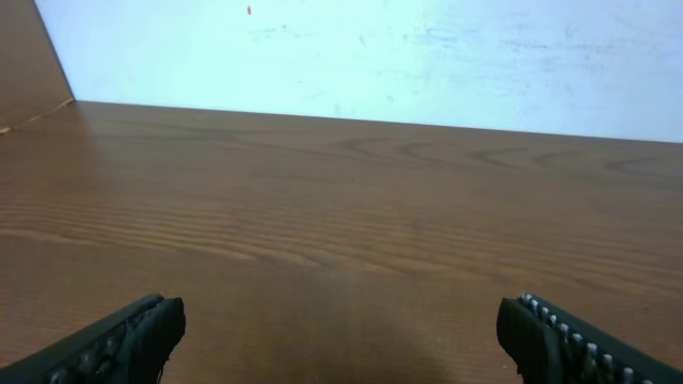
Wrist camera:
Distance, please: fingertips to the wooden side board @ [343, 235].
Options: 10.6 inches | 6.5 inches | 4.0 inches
10.6 inches

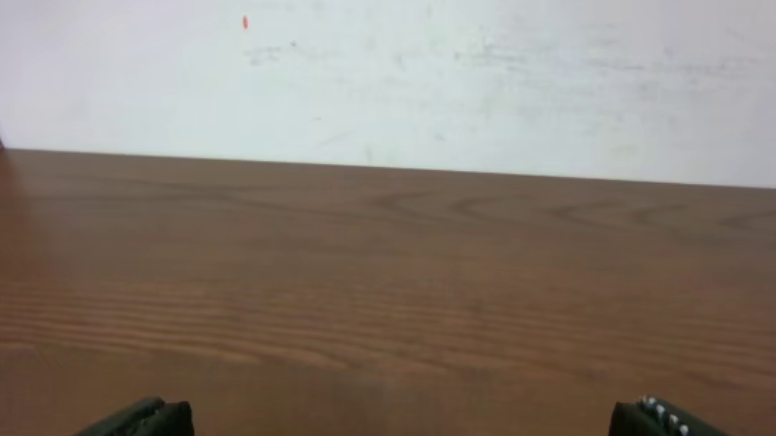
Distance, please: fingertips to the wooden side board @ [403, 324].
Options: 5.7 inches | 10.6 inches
10.6 inches

